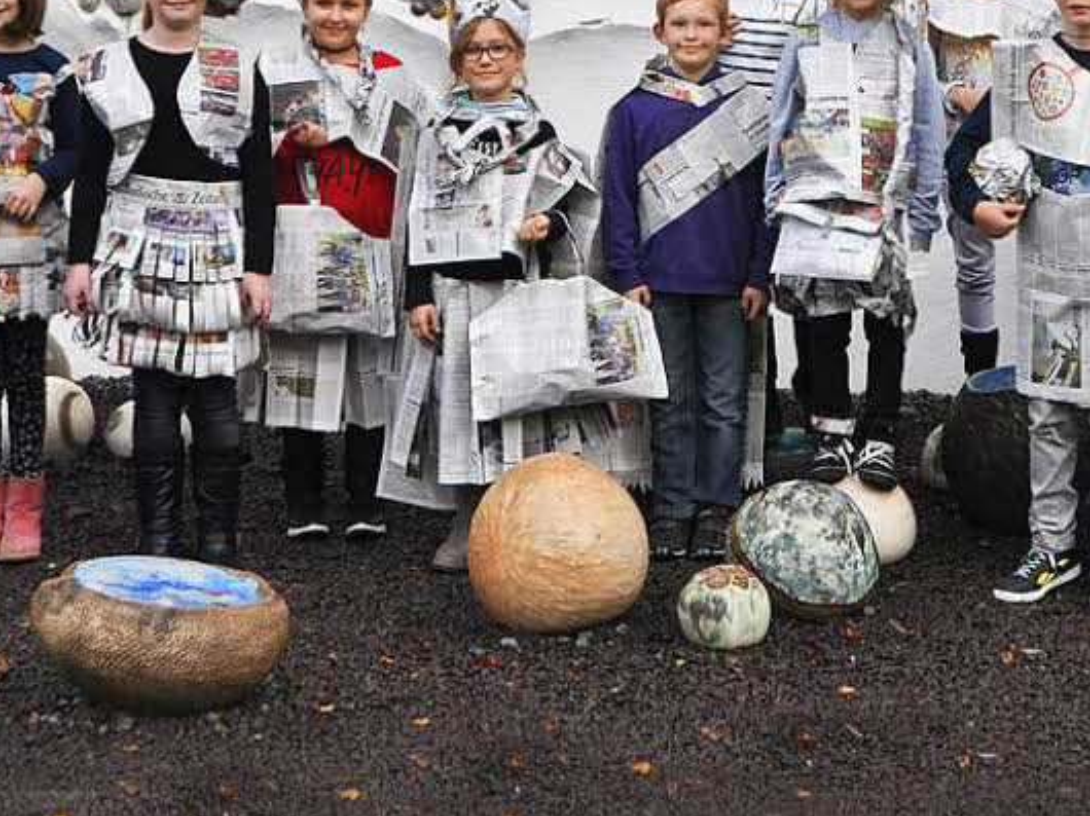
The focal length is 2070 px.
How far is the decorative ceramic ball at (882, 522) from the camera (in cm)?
509.8
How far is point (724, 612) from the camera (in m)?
4.512
